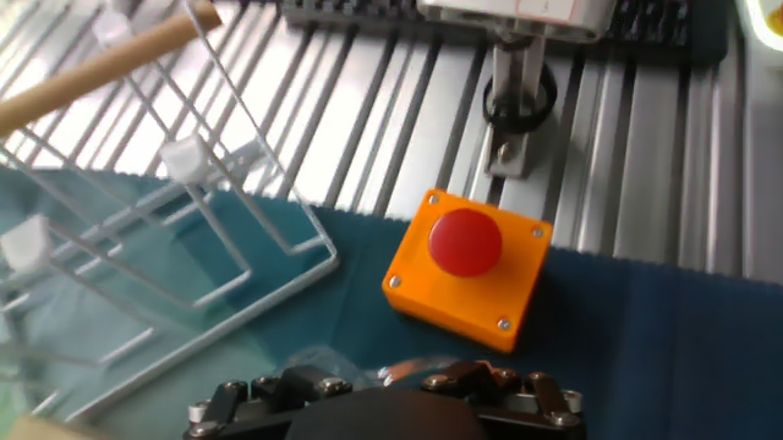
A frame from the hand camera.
Could you tell me the width of the red button?
About 3.8 cm across.

Which is closest to the camera between the keyboard and the red button?
It looks like the red button is nearer.

What depth would a depth sensor at the camera report for the orange box?
Looks like 29.9 cm.

